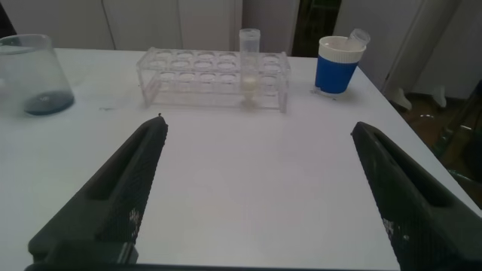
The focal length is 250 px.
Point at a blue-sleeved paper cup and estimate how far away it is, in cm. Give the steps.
Pixel: (339, 59)
Opposite edges: (320, 92), (346, 37)
Size in the image = sqrt((346 - 320)^2 + (92 - 37)^2) = 61 px
Physical size: about 10.8 cm
Depth = focal length * physical size / size in the image = 250 * 10.8 / 61 = 44.3 cm
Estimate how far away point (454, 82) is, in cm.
174.2
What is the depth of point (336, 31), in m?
1.455
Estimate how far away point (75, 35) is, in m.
1.263
